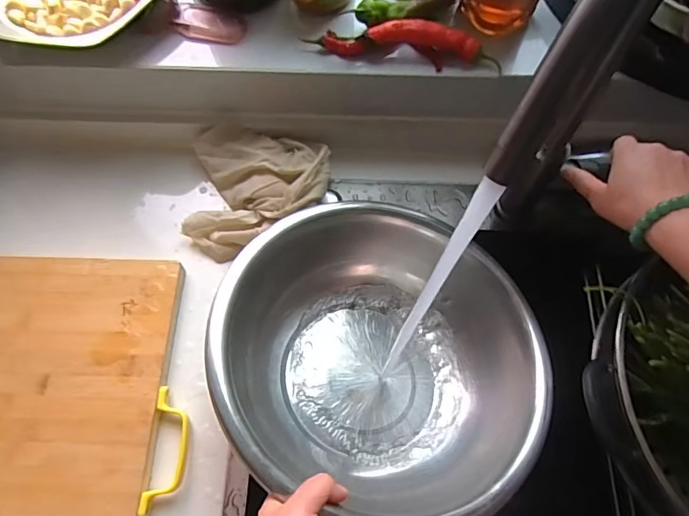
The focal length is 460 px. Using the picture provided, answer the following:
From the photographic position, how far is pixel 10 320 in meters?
0.506

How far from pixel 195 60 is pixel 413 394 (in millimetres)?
462

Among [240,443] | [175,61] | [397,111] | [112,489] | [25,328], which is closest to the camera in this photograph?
[240,443]

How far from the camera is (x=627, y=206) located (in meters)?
0.414

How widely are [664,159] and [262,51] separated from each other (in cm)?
43.4

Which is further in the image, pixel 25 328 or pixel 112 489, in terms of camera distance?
pixel 25 328

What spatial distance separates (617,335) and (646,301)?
0.057 m

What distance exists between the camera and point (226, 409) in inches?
14.68

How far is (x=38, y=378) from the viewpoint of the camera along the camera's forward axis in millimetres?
479

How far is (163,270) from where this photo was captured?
21.21 inches

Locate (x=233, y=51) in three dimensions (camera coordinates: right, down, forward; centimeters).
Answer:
(-12.8, -23.6, 55.2)

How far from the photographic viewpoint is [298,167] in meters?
0.561

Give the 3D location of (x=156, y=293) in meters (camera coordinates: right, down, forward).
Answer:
(-0.212, 0.041, 0.524)

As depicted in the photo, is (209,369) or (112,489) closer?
(209,369)

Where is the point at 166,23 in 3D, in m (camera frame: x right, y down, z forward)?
(-0.207, -0.272, 0.563)

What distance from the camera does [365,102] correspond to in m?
0.697

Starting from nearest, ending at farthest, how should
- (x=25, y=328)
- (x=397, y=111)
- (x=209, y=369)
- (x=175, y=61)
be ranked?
(x=209, y=369) → (x=25, y=328) → (x=175, y=61) → (x=397, y=111)

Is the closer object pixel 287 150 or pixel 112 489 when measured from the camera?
pixel 112 489

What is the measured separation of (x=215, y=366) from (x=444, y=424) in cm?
27.2

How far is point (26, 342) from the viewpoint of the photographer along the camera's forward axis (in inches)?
19.59

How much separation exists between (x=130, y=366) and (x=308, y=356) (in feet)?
0.621

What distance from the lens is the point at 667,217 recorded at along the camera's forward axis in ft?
1.246

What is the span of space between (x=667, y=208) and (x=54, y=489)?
612 millimetres
